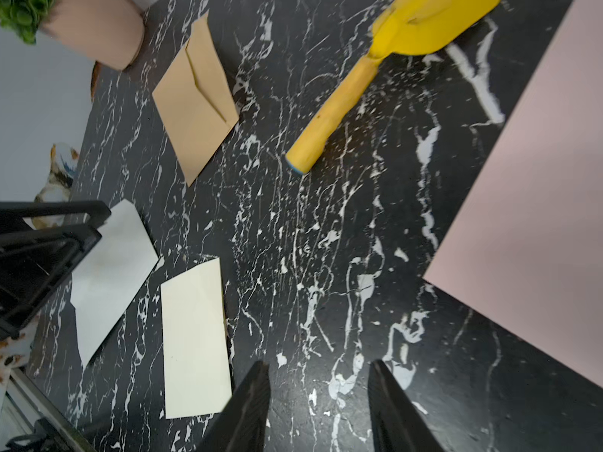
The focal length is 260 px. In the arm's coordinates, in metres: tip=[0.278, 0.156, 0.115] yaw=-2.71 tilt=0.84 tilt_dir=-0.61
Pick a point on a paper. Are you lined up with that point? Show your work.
Paper: pixel (191, 295)
Where the gripper would land if lowered straight down: (393, 334)
Error right in the picture ≈ -0.235 m
Error up in the picture ≈ 0.023 m
Picture right, in the arm's axes = (cos(yaw), sin(yaw)) = (cos(-2.71), sin(-2.71)) = (-0.908, -0.418)
Picture up, in the arm's axes = (-sin(yaw), cos(yaw)) = (0.418, -0.908)
Move = error right × picture right + error up × picture up = -0.235 × (-0.908, -0.418) + 0.023 × (0.418, -0.908) = (0.223, 0.077) m
Target = tip + move = (0.278, 0.156) + (0.223, 0.077) = (0.501, 0.233) m
Distance to move = √(0.223² + 0.077²) = 0.236 m
Lined up (within 0.02 m)? 0.236 ≥ 0.02, so no
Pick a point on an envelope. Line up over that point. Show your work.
Envelope: pixel (191, 94)
Where the gripper would land if lowered straight down: (393, 334)
Error right in the picture ≈ -0.272 m
Error up in the picture ≈ 0.289 m
Picture right, in the arm's axes = (cos(yaw), sin(yaw)) = (cos(-2.71), sin(-2.71)) = (-0.908, -0.418)
Picture up, in the arm's axes = (-sin(yaw), cos(yaw)) = (0.418, -0.908)
Move = error right × picture right + error up × picture up = -0.272 × (-0.908, -0.418) + 0.289 × (0.418, -0.908) = (0.368, -0.149) m
Target = tip + move = (0.278, 0.156) + (0.368, -0.149) = (0.646, 0.007) m
Distance to move = √(0.368² + (-0.149)²) = 0.397 m
Lined up before the move (within 0.02 m)? 0.397 ≥ 0.02, so no
